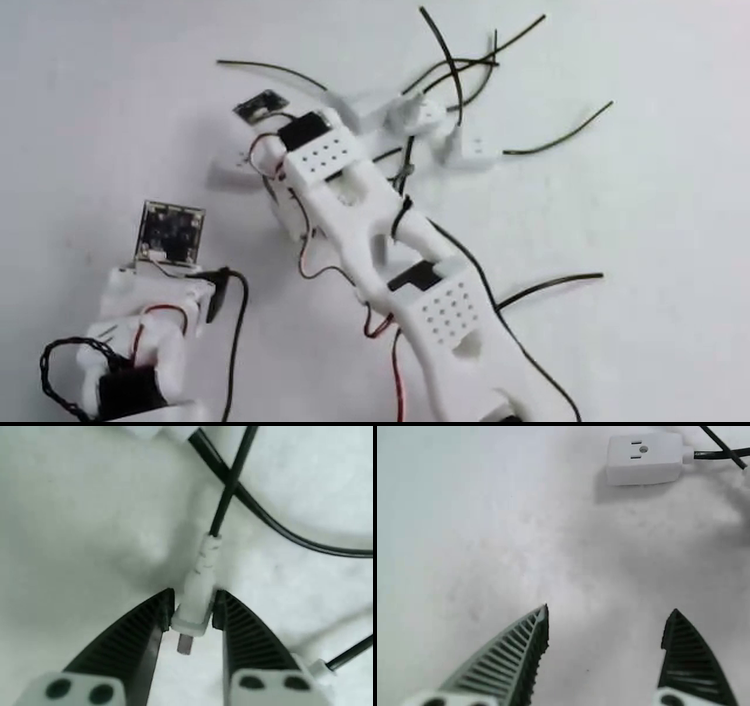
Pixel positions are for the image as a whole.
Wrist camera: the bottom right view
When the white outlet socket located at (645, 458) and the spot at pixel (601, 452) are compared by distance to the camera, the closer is the white outlet socket located at (645, 458).
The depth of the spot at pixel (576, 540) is 19.4 cm.
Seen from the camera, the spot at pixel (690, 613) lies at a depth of 15.5 cm.
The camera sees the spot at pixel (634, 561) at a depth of 17.5 cm.
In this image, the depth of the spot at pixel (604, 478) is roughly 20.5 cm.
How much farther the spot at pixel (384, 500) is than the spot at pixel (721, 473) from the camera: 10.1 cm.
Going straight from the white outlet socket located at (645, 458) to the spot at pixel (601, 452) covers 5.0 cm.
